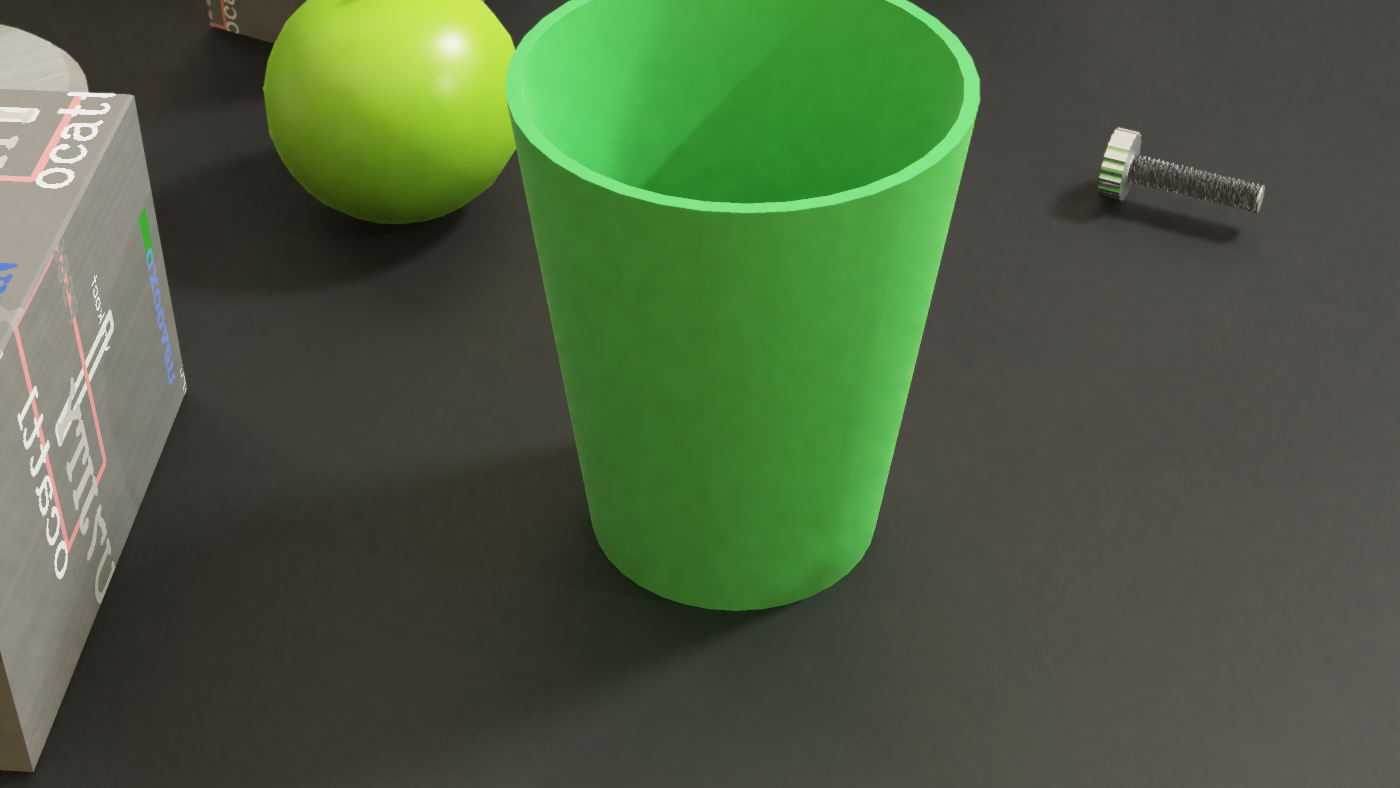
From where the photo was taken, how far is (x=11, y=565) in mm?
424

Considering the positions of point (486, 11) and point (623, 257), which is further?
point (486, 11)

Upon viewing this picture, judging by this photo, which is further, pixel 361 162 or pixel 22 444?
pixel 361 162

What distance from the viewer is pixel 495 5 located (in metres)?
0.681

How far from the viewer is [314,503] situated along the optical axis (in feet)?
1.656

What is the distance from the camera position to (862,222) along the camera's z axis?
405 mm

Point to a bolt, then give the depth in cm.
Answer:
[1168, 176], 58.9 cm

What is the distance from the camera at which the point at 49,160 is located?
0.462 meters

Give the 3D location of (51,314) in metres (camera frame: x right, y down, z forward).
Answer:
(-0.128, -0.016, 0.438)

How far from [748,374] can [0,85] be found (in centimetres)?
25.4

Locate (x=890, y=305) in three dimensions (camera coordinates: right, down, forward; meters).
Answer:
(0.037, -0.017, 0.429)

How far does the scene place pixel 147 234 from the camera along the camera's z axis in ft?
1.633

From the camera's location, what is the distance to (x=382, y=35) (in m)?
0.550

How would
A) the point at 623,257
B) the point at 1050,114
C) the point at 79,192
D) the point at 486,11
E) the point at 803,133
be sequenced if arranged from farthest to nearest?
the point at 1050,114
the point at 486,11
the point at 803,133
the point at 79,192
the point at 623,257

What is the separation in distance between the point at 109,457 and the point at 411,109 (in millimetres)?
123

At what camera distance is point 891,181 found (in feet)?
1.328

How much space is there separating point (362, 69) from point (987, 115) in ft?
0.610

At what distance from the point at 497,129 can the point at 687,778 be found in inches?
7.70
